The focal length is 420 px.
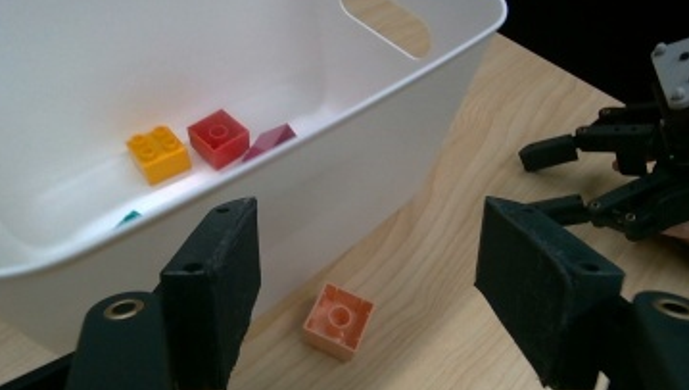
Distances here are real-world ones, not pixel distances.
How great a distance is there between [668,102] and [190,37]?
292 millimetres

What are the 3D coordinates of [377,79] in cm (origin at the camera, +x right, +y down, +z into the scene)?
(2.3, -8.3, 30.6)

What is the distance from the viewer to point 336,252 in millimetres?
257

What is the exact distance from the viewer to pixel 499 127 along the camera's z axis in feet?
1.26

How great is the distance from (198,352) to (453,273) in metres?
0.24

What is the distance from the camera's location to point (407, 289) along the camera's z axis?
0.890ft

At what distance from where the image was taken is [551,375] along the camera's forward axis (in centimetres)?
7.3

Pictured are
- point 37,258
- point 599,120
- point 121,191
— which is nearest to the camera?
point 37,258

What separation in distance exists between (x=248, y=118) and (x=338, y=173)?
18.9 centimetres

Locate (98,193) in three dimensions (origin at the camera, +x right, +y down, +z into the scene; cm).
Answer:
(-16.6, -0.1, 27.4)

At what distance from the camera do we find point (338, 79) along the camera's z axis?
338 mm

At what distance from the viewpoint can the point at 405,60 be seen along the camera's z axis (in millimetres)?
280

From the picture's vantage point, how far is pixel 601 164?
37.2 cm

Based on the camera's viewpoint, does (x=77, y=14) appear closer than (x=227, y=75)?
Yes

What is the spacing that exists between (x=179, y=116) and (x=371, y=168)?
0.616 feet

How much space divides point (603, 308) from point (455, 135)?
31.2cm

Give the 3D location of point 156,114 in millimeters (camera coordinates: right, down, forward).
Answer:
(-137, -59, 300)

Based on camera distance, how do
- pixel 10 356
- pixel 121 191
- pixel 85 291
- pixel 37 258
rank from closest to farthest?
pixel 85 291, pixel 10 356, pixel 37 258, pixel 121 191

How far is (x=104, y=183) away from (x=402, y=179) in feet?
0.66

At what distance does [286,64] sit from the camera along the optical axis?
0.35 metres

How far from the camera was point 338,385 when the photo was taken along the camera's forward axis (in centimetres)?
22.9
